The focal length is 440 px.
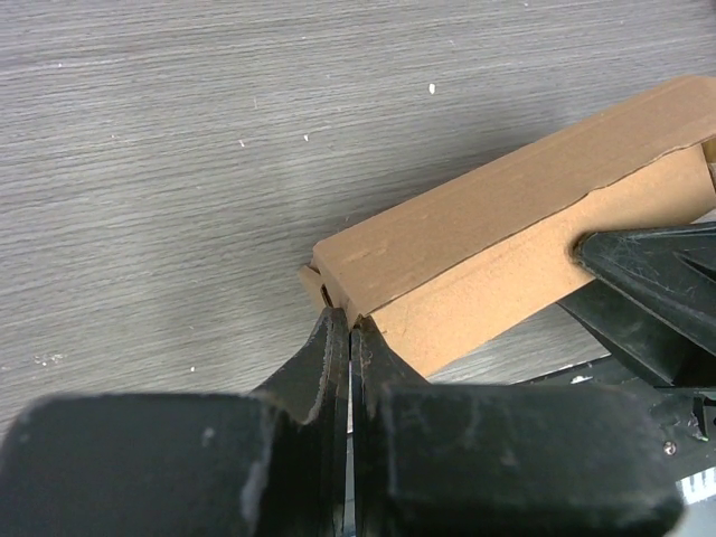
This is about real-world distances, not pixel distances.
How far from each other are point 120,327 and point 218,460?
0.752 feet

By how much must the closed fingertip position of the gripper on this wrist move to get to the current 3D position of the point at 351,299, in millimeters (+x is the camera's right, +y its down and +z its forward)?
(1, -9, -5)

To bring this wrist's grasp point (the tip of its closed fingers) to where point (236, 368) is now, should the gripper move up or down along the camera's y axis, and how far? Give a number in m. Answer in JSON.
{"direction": "down", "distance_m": 0.036}

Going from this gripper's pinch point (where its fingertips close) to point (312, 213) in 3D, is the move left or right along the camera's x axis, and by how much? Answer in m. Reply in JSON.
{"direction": "left", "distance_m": 0.023}

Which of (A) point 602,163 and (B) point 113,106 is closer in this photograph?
(A) point 602,163

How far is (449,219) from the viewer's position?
16.7cm

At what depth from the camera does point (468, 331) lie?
0.17m

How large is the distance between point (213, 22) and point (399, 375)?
0.22 metres

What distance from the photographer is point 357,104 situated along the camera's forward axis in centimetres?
24.7

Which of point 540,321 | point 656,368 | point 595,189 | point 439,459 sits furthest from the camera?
point 540,321

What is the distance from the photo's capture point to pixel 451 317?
168 millimetres

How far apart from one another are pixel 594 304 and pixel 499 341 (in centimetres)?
7.5

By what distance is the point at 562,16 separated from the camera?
0.27 m

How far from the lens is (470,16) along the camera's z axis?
0.26 meters

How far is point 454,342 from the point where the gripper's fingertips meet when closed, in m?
0.05

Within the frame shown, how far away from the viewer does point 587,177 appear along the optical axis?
0.568 feet

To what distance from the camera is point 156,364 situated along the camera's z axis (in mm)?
234

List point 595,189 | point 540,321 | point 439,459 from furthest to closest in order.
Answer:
point 540,321 → point 595,189 → point 439,459

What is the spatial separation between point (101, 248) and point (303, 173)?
0.11 metres

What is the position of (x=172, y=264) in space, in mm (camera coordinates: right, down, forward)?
(-98, -3, 232)

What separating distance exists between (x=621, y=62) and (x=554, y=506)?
1.102 ft

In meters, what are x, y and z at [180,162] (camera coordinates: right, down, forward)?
(-0.093, -0.056, 0.229)

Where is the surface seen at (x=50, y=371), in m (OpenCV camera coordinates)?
(-0.158, 0.052, 0.222)

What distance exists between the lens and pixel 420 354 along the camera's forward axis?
0.17m

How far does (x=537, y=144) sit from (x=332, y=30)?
0.431 feet

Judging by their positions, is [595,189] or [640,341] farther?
[640,341]
